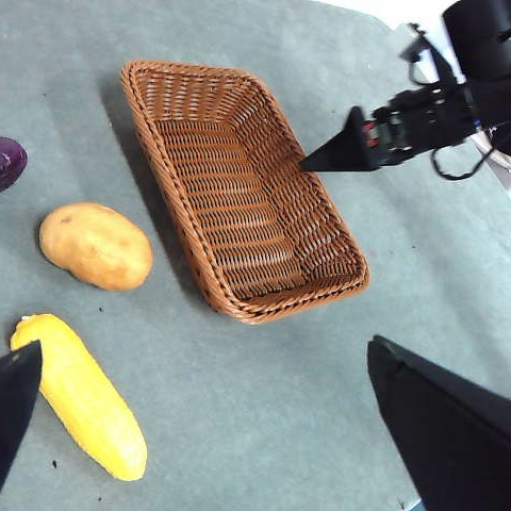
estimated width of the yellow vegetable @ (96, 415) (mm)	39
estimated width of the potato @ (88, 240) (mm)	60
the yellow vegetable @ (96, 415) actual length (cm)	14
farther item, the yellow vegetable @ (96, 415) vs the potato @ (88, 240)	potato
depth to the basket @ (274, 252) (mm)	532
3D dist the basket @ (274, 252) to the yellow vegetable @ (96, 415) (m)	0.28
